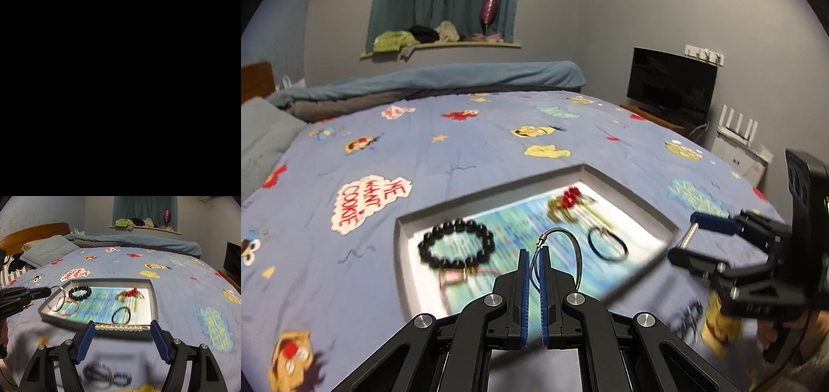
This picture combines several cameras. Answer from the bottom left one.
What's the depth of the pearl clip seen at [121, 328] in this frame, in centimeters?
About 11.0 cm.
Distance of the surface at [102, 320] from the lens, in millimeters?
About 216 mm.
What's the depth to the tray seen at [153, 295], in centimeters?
About 24.0 cm.
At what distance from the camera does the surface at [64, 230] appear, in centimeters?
About 130.6 cm.
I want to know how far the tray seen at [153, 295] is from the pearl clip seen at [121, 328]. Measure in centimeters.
About 15.7 cm.
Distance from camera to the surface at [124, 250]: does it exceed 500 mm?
Yes.
